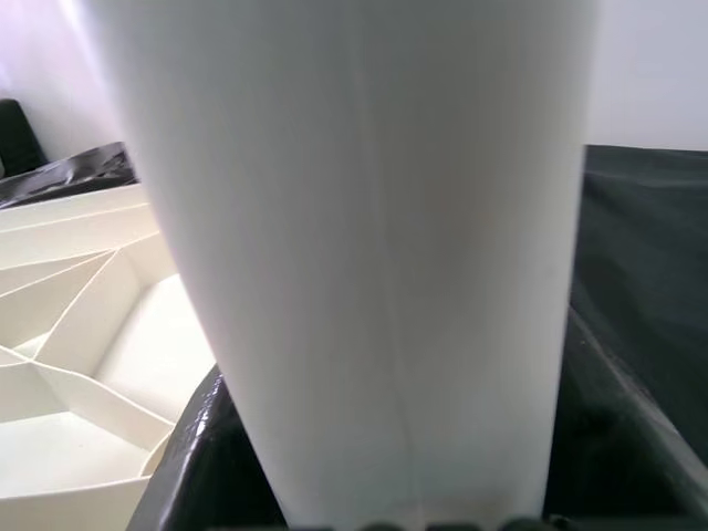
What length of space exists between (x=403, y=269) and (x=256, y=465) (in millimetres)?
35

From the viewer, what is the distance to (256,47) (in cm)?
4.2

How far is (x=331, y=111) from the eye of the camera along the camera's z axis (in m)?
0.044

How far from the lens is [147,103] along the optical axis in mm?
48

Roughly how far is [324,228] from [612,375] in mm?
44

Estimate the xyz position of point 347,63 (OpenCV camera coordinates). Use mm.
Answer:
(-1, -18, 42)

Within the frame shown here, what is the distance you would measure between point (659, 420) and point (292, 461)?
0.047 metres

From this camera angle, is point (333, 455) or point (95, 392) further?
point (95, 392)

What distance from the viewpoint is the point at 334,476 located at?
2.25 inches

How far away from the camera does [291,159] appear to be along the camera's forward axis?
4.7 centimetres

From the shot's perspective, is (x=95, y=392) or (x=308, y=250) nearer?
(x=308, y=250)

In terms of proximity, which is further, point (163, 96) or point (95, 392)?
point (95, 392)

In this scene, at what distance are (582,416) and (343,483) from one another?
1.27 inches

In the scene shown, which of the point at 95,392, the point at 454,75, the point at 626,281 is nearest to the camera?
the point at 454,75

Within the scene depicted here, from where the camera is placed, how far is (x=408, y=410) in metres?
0.056

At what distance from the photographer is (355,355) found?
5.6cm

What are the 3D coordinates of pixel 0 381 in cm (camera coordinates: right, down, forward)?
(-17.4, 6.0, 22.0)

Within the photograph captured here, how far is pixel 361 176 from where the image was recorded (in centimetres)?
4.7

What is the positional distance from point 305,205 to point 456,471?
0.038 meters

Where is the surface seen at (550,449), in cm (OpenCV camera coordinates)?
(2.7, 2.6, 6.1)

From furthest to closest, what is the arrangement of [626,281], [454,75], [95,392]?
[626,281]
[95,392]
[454,75]

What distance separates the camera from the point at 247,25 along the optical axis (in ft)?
0.136

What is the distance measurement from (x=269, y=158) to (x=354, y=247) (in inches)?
0.52
